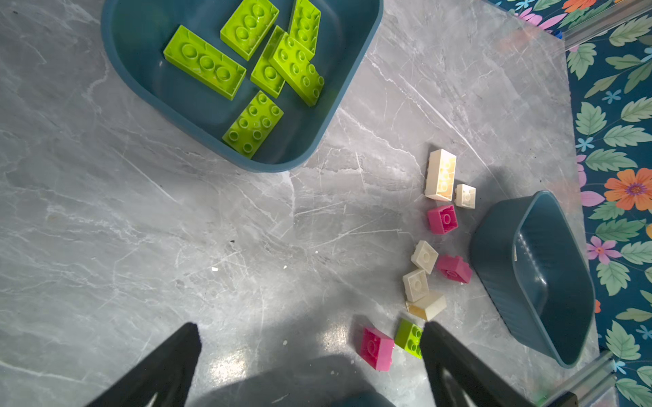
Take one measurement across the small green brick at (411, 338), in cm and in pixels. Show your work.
Real size ≈ 3.2 cm
Opposite edges: (405, 350), (418, 326)
Size in pixels = √((418 - 405)² + (350 - 326)²) = 27 px
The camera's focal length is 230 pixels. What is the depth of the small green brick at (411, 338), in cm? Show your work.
Distance = focal length × real size / size in pixels = 230 × 3.2 / 27 = 27.3 cm
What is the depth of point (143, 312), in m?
0.194
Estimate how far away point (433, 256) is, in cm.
32.0
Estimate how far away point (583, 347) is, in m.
0.361
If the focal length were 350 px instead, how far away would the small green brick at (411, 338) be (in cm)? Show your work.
Distance = focal length × real size / size in pixels = 350 × 3.2 / 27 = 41.5 cm
